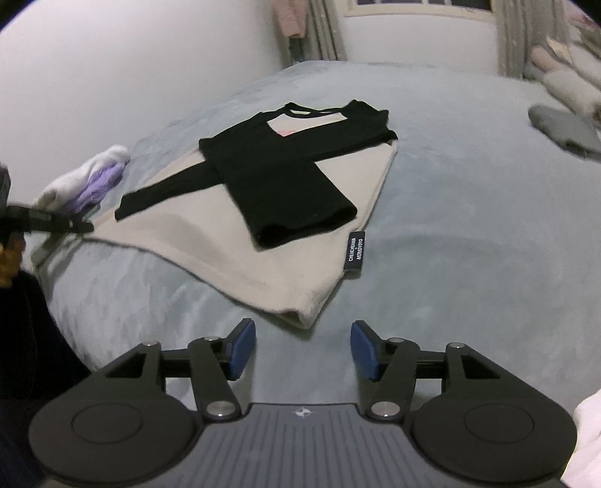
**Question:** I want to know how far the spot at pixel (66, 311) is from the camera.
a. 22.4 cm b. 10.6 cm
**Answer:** a

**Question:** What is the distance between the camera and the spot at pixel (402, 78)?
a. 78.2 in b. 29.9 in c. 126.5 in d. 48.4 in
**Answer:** b

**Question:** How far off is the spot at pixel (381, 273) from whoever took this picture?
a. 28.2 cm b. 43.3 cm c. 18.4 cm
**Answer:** c

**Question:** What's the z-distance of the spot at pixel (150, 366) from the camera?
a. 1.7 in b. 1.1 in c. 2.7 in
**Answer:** c

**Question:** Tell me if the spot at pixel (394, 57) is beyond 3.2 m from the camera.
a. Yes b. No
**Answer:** b

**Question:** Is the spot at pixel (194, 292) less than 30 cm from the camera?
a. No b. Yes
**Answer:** b

